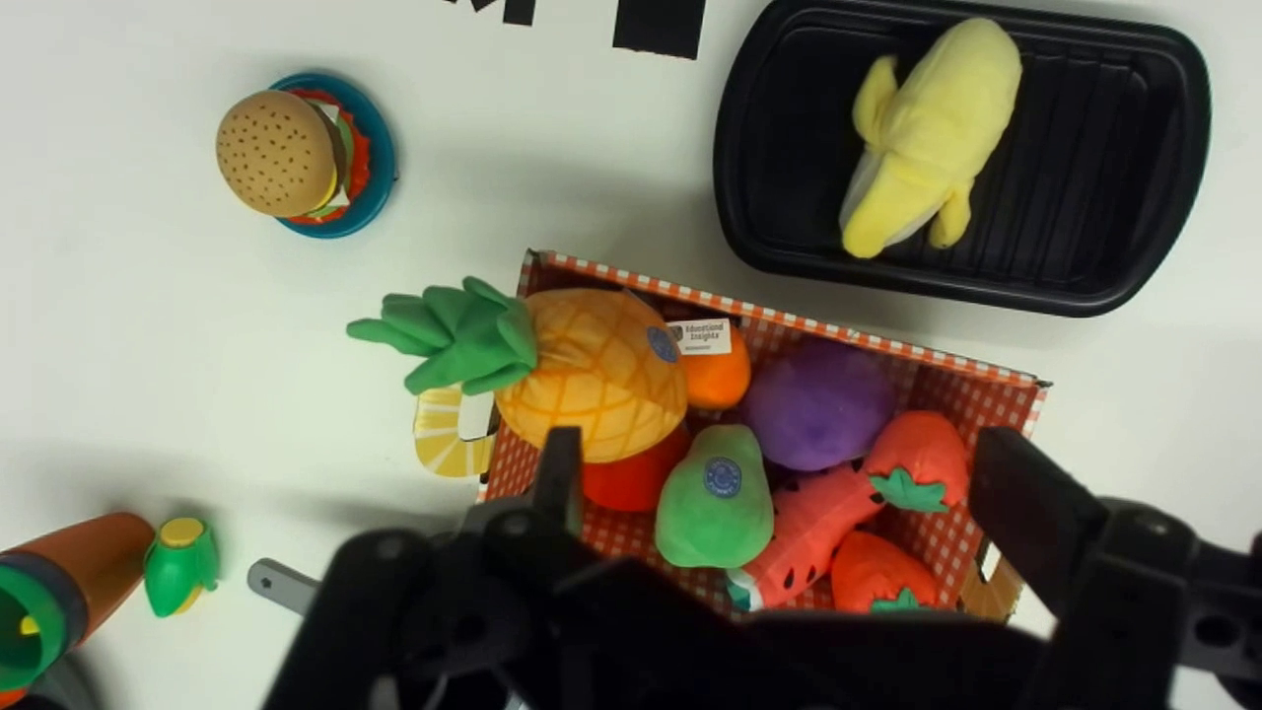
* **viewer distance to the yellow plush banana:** 361 mm.
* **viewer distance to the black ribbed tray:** 413 mm.
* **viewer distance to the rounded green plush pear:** 369 mm.
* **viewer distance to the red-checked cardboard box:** 414 mm.
